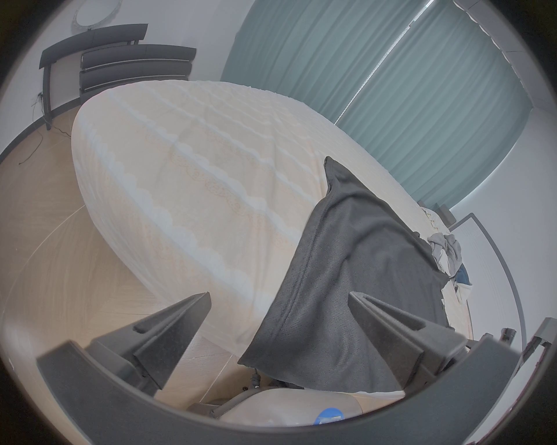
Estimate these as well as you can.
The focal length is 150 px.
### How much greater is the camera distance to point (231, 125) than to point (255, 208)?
84 mm

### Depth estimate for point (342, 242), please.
188 mm

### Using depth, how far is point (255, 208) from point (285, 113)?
485 mm

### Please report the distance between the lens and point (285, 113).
463 mm

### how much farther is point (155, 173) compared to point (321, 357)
21 mm

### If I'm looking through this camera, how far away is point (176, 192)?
125 mm

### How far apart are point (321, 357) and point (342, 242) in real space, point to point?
135 mm

